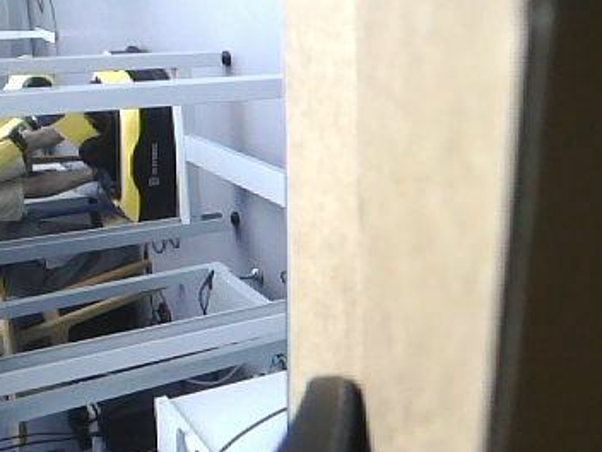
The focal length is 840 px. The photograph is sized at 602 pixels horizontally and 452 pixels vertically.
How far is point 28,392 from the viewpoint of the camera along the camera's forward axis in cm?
211.7

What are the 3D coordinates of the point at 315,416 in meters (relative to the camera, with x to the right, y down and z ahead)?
(0.002, 0.023, 0.102)

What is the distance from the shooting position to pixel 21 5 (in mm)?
5561

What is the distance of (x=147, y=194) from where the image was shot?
370.6cm

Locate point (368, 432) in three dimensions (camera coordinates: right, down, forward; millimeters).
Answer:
(8, 25, 103)

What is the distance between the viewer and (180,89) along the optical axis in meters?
2.09

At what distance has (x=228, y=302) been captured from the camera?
3144 mm

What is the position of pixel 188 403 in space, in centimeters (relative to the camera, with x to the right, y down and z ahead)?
(-24.6, 39.2, 190.7)

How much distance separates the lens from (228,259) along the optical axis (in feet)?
11.35

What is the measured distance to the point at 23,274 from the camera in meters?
3.61

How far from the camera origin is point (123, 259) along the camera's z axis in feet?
12.56

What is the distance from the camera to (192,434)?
177.5cm
